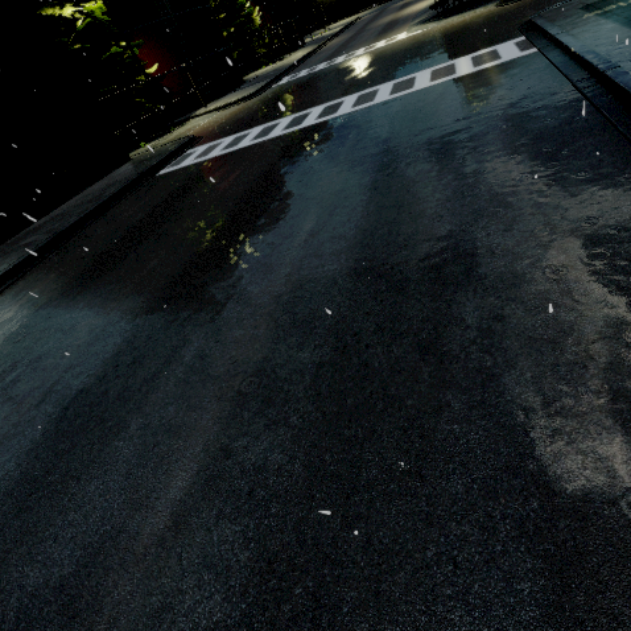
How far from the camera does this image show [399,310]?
16.2 ft

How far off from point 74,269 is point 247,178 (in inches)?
199

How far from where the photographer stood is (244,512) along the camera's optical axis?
370 cm

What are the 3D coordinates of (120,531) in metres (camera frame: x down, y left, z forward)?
(1.96, 1.75, 4.09)

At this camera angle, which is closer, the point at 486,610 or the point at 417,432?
the point at 486,610

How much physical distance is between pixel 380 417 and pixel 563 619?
189 centimetres

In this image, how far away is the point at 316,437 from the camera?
400 centimetres

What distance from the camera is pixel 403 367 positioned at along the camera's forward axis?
4236 mm

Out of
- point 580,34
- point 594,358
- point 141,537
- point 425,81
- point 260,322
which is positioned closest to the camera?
point 594,358

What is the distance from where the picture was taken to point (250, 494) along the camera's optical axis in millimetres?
3822

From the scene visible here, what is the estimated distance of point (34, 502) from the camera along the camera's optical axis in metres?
4.86

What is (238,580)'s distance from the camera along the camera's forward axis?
328cm

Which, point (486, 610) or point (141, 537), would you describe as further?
point (141, 537)

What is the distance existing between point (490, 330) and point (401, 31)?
3115 cm

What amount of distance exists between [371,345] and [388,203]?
141 inches

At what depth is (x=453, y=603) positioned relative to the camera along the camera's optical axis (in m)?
2.61

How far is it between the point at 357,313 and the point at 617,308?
8.96 ft

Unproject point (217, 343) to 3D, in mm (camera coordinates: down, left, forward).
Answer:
(378, 1323, 5917)

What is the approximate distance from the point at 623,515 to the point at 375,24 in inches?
1916

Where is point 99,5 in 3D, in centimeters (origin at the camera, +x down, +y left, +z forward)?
(-1728, 1195, 2378)

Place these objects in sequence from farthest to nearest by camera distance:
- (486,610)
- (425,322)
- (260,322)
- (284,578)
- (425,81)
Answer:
(425,81)
(260,322)
(425,322)
(284,578)
(486,610)

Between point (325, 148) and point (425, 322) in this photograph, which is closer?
point (425, 322)

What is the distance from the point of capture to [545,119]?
300 inches
